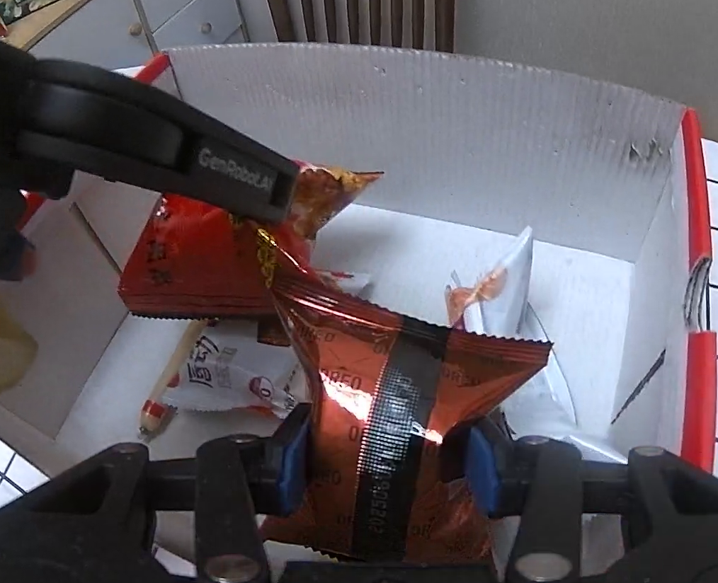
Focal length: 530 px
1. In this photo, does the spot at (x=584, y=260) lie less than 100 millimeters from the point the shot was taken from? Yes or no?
no
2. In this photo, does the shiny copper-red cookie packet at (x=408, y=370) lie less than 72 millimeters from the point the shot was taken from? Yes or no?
no
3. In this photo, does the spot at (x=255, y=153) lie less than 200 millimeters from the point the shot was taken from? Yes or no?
yes
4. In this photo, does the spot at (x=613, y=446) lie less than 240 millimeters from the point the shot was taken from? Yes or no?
yes
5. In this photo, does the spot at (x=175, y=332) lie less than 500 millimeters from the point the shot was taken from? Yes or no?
yes
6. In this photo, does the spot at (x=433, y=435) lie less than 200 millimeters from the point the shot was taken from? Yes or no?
yes
